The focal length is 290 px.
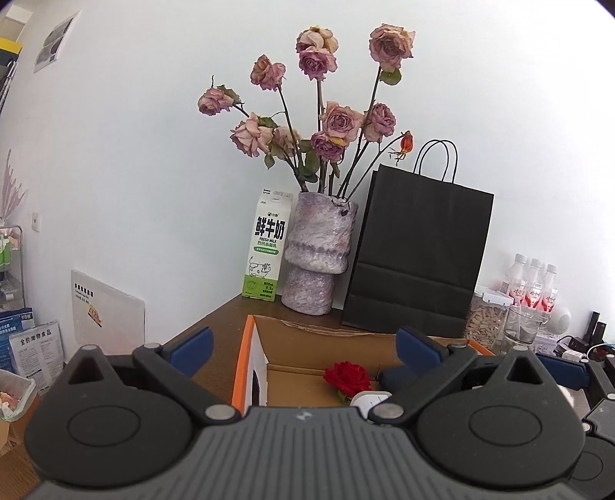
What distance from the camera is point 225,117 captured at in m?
0.675

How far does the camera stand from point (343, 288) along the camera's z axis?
2.038 ft

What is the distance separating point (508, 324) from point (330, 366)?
1.413 ft

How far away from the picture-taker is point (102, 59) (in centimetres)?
73.0

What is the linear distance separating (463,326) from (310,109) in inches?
23.76

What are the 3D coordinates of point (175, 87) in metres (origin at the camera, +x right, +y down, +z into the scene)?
(-0.389, -0.510, 0.689)

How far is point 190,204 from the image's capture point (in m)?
0.718

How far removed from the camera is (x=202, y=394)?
0.066 metres

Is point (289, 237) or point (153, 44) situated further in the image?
point (153, 44)

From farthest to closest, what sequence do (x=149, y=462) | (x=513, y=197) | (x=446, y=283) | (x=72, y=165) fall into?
(x=72, y=165) > (x=513, y=197) > (x=446, y=283) > (x=149, y=462)

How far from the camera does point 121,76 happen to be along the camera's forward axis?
2.361ft

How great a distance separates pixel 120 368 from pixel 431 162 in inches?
26.30

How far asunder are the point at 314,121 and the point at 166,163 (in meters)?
0.428

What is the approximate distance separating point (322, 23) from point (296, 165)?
0.460 m

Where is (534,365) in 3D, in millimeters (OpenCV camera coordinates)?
(77, 36, 69)

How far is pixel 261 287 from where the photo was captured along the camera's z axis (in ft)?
1.984

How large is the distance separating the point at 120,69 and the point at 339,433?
119.8 cm

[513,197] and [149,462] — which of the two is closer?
[149,462]

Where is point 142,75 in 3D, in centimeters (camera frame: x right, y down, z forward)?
(-54.8, -60.9, 70.5)

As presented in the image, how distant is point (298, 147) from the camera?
1.757 feet

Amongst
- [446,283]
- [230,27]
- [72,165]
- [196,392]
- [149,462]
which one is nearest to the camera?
[149,462]

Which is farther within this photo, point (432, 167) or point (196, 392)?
point (432, 167)

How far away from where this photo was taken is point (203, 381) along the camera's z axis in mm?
289
